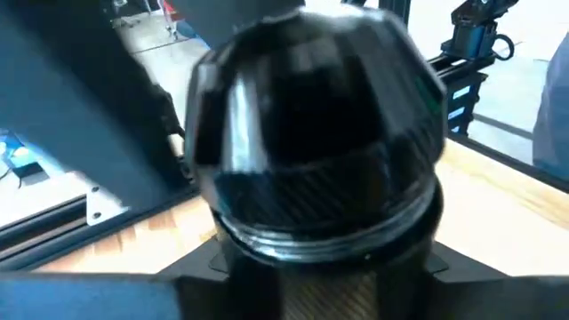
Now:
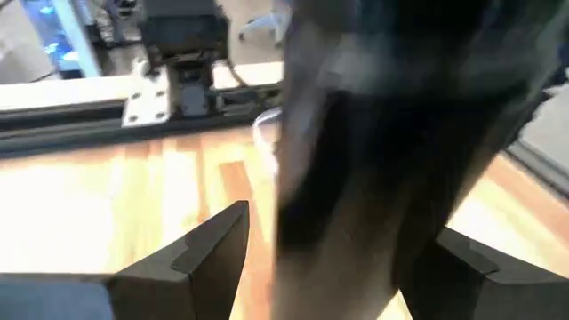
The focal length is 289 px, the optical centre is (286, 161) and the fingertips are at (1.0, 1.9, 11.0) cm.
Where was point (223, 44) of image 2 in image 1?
[167, 117]
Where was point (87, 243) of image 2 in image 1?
out of view
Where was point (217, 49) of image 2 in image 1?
[164, 123]
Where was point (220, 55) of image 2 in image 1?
[170, 128]
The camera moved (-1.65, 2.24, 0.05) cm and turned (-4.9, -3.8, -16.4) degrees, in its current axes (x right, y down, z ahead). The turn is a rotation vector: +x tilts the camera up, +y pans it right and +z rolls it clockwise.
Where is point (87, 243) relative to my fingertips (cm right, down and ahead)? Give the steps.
In image 1: out of view, so can't triangulate
Estimated depth ≈ 24.2 cm
Right of the camera ≈ -16.9 cm
Down from the camera ≈ 6.9 cm
From the fingertips = (right, down, depth) − fingertips = (-16.9, 6.9, 24.2) − (1.0, 1.9, 11.0) = (-17.9, 5.0, 13.2) cm
Between the fingers? no
